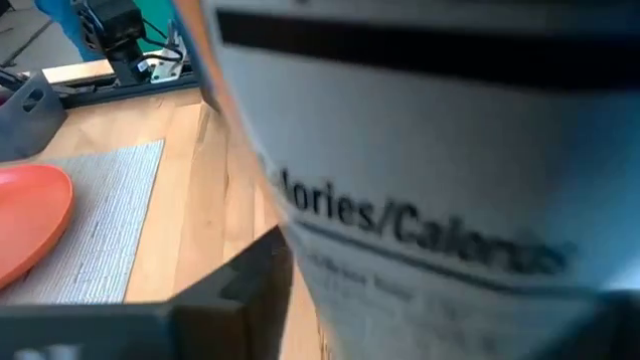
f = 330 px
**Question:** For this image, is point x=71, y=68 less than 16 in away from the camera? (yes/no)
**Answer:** no

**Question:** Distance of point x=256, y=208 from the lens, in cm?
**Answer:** 37.8 cm

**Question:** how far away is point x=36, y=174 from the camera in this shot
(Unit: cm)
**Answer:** 41.8 cm

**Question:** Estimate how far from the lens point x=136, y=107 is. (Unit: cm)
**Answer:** 55.9 cm

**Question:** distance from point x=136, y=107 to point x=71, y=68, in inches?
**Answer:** 10.3 in

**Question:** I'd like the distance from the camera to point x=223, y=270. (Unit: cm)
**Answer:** 6.8 cm

